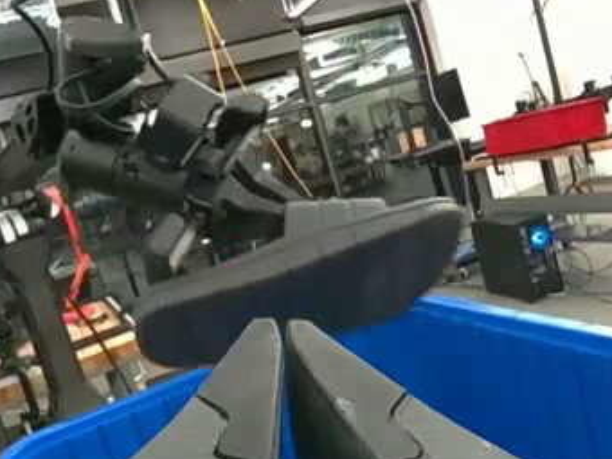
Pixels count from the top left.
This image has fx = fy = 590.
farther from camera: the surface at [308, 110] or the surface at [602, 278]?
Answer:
The surface at [308, 110].
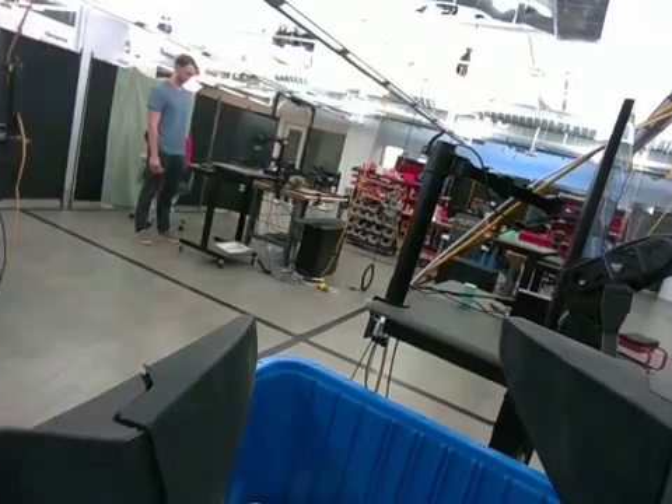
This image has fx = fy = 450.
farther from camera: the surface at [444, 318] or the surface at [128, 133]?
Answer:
The surface at [128, 133].
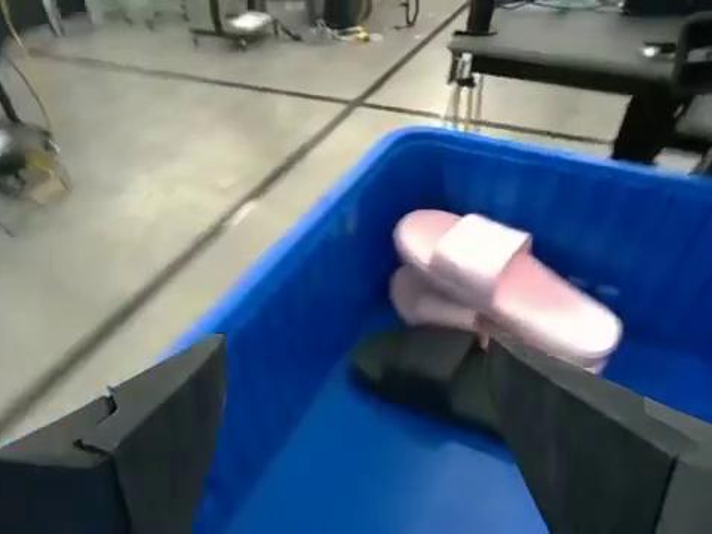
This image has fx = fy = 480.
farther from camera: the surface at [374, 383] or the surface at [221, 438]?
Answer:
The surface at [374, 383].
